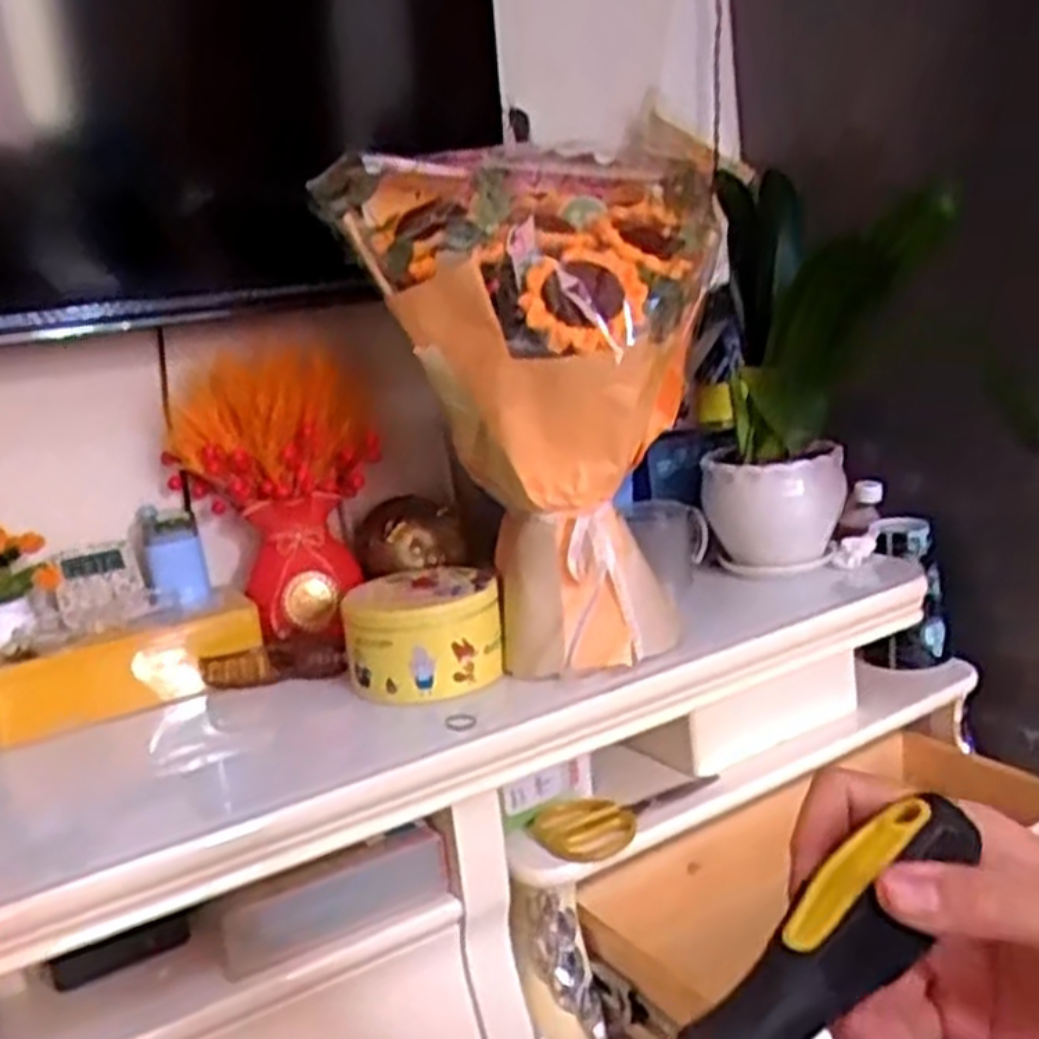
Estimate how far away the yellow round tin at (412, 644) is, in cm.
90.8
